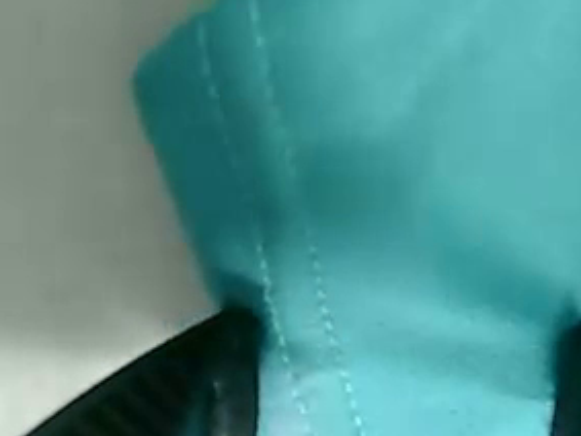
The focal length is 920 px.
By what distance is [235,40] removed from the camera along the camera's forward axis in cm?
10.3

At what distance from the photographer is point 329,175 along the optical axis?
108 mm

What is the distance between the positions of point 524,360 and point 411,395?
15 millimetres

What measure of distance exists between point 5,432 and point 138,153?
0.045 meters

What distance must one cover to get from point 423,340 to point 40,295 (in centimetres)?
4.8

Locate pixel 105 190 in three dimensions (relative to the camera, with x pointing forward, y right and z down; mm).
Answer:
(110, -22, -3)

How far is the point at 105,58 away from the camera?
0.341 ft

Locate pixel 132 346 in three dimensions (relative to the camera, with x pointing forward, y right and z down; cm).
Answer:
(12.0, -2.0, 1.7)

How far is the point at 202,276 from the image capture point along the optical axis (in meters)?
0.115

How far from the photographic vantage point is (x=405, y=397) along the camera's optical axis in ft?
0.395

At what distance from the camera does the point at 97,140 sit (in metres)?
0.108

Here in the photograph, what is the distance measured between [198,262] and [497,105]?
0.133ft

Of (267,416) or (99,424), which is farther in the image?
(267,416)

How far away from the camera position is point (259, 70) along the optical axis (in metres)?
0.104

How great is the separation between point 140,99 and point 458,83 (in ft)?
0.119

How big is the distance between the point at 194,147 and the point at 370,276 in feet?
0.088

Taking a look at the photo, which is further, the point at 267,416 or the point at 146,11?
the point at 267,416

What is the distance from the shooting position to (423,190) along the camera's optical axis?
10.9 cm

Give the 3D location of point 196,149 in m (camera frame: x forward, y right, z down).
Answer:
(0.108, -0.011, -0.008)

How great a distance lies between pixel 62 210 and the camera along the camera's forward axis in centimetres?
11.2
